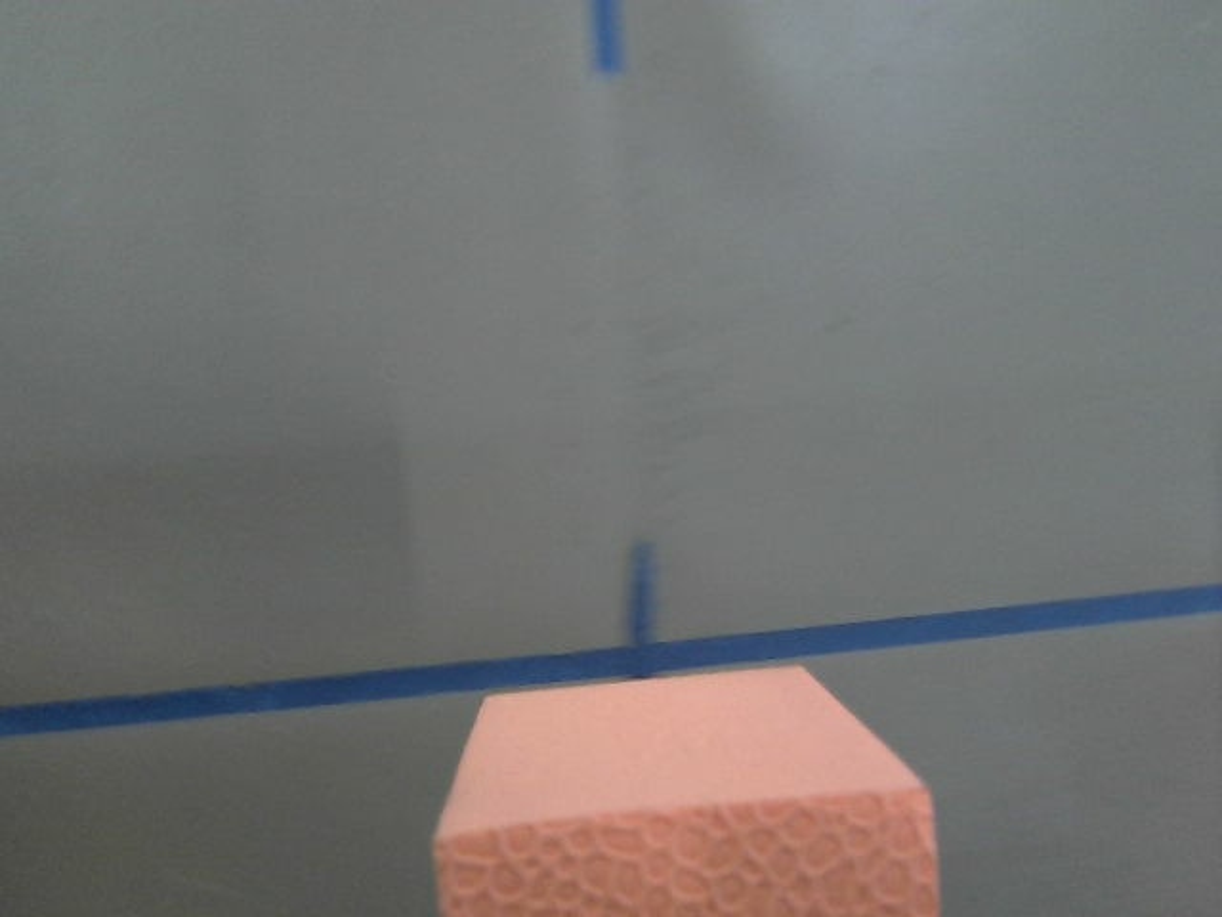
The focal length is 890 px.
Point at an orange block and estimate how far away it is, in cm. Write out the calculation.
Pixel: (736, 831)
Edges: (451, 791), (927, 791)
Apparent size = 927 - 451 = 476 px
Real size: about 6.6 cm
Distance from the camera = focal length * real size / apparent size = 890 * 6.6 / 476 = 12.3 cm
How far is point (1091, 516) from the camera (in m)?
0.31
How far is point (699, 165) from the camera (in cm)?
31.1
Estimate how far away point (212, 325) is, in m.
0.29
